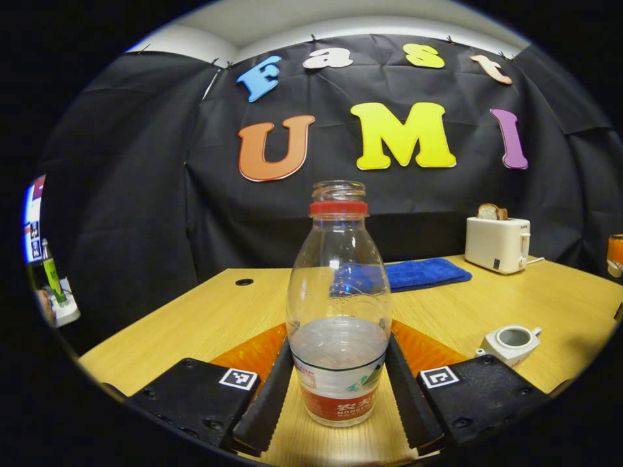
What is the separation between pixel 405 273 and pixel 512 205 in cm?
58.5

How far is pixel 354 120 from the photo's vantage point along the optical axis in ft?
1.93

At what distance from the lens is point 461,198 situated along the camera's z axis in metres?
0.54

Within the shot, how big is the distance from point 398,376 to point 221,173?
0.81 metres

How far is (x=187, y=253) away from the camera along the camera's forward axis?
0.72 meters

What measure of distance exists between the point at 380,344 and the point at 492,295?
382 mm

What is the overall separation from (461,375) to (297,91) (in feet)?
3.04

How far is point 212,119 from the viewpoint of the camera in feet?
2.30

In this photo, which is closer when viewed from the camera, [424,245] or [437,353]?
[437,353]

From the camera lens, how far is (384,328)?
0.294 feet

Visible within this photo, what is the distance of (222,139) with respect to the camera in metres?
0.70

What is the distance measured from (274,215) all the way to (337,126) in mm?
398

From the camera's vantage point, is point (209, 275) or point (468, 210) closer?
point (468, 210)

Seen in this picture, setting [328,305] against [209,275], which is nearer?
[328,305]

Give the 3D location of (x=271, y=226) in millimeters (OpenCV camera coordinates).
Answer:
(-133, -28, 676)

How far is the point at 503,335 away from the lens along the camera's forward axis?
4.25 inches

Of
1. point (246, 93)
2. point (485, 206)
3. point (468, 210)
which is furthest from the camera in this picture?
point (246, 93)

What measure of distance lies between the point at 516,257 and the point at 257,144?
901 mm

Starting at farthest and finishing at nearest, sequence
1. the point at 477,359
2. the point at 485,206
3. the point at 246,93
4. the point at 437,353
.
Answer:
the point at 246,93
the point at 485,206
the point at 437,353
the point at 477,359

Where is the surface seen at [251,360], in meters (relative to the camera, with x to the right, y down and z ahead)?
(-0.034, 0.074, 0.086)

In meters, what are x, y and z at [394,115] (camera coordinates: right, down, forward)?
(0.260, -0.457, 0.554)

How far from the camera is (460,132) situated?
51.4 cm

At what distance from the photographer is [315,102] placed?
2.041 ft
